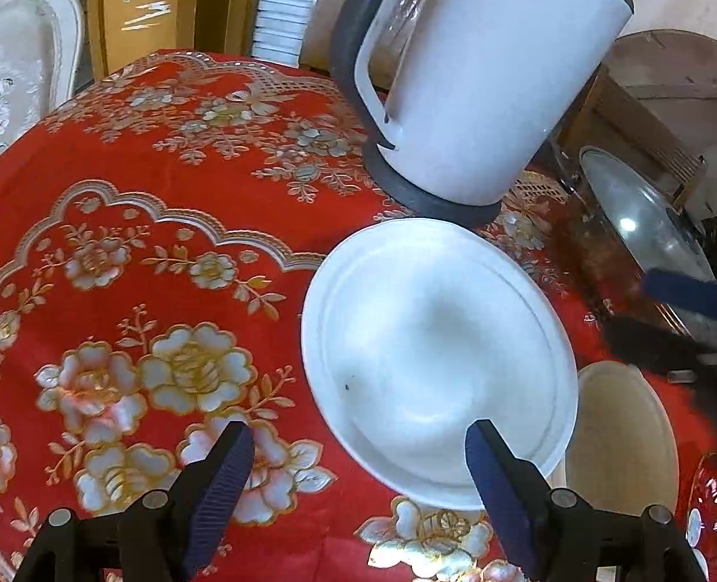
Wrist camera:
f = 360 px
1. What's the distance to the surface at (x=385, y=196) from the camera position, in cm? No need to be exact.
30 centimeters
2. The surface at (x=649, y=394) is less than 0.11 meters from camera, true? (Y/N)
N
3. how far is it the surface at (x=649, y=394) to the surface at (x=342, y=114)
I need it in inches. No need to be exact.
15 inches
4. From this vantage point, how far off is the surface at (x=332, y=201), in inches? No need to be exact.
11 inches
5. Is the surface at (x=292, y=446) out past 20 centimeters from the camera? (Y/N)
N
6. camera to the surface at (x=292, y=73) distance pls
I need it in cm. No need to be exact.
40 centimeters
